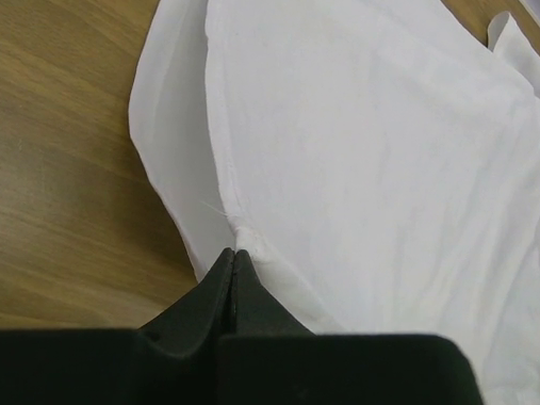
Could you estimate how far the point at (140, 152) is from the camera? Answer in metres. Depth: 0.241 m.
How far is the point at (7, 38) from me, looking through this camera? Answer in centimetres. The point at (7, 38) sits about 20.9 cm away.
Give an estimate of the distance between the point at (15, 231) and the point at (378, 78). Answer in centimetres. I'd say 30.2 cm.
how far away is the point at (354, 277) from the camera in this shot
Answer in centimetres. Somewhere near 32.7 cm.
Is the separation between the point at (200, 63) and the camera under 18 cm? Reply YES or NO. NO
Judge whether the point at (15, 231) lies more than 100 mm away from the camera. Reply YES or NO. YES
